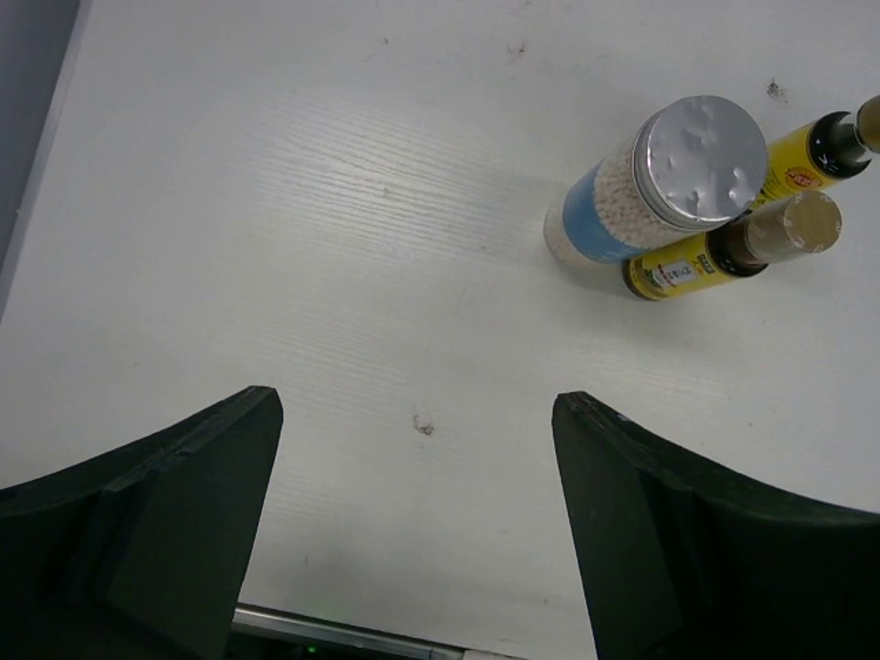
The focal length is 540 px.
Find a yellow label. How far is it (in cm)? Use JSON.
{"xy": [679, 268], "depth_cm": 30.2}
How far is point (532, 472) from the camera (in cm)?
36.4
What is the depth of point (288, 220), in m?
0.36
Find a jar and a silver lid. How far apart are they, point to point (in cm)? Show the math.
Jar: pixel (689, 175), depth ≈ 22.6 cm
Silver lid: pixel (701, 150), depth ≈ 22.7 cm
Gap in the image plane ≈ 1.2 cm
Depth gap = 22.7 - 22.6 = 0.1 cm
Distance = √(gap in the image plane² + depth gap²) = √(1.2² + 0.1²) = 1.2 cm
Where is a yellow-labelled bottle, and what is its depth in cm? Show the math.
Position in the image: (832, 150)
Edge pixels: (805, 126), (828, 186)
Apparent size = √((828 - 805)² + (186 - 126)²) = 64 px
True size ≈ 3.5 cm
Depth = focal length × true size / apparent size = 540 × 3.5 / 64 = 29.5 cm
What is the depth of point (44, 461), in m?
0.34
